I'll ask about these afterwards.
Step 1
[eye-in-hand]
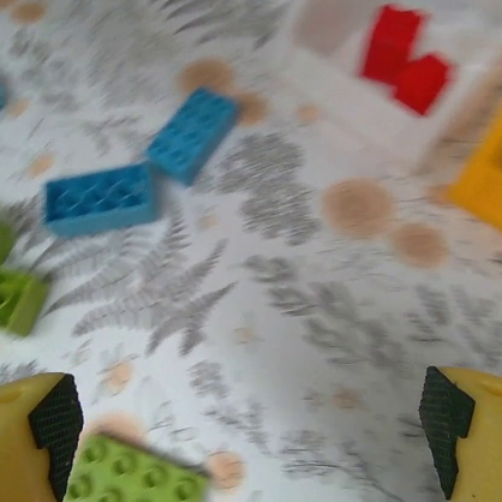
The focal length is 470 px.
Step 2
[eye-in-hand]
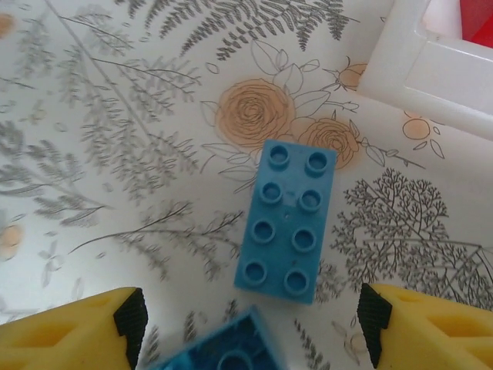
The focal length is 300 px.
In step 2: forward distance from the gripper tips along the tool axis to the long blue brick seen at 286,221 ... 3.4 cm.
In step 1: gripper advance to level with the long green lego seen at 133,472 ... 7.9 cm.
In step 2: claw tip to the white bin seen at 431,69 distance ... 10.4 cm.
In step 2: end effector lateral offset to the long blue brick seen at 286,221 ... Right 1.4 cm.
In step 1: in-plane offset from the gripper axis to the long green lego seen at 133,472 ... Left 5.3 cm / down 13.3 cm.
